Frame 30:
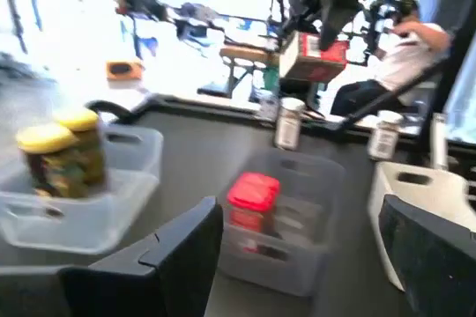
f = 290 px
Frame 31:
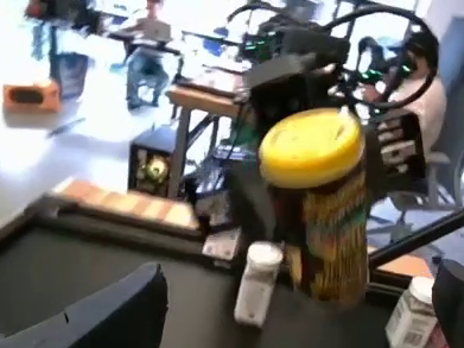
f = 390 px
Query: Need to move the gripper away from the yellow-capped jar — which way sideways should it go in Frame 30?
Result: right
